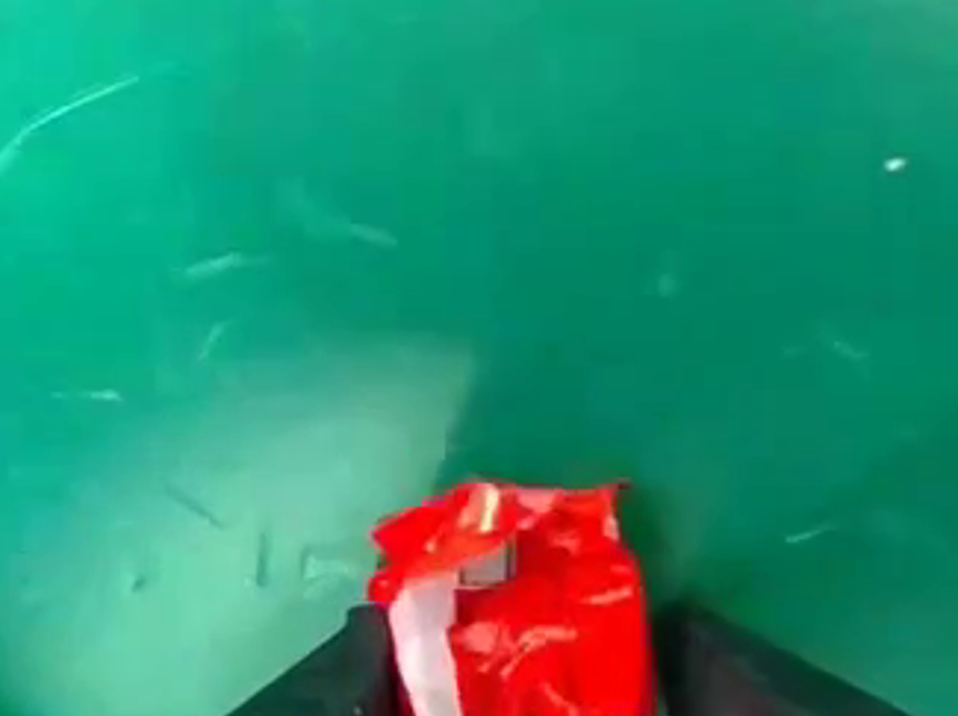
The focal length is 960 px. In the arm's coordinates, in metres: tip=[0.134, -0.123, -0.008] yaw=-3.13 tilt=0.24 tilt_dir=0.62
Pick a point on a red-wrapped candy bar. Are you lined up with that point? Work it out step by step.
Red-wrapped candy bar: at (508, 584)
Spot straight below the gripper: (541, 646)
Error right in the image ≈ -0.003 m
Error up in the image ≈ 0.014 m
Image right, in the arm's axes = (cos(yaw), sin(yaw)) = (cos(-3.13), sin(-3.13)) = (-1.000, -0.012)
Image up, in the arm's axes = (-sin(yaw), cos(yaw)) = (0.012, -1.000)
Move = error right × image right + error up × image up = -0.003 × (-1.000, -0.012) + 0.014 × (0.012, -1.000) = (0.003, -0.014) m
Target = tip + move = (0.134, -0.123) + (0.003, -0.014) = (0.137, -0.137) m
Length of the move = √(0.003² + (-0.014)²) = 0.014 m
Lined up (within 0.02 m)? 0.014 < 0.02, so yes
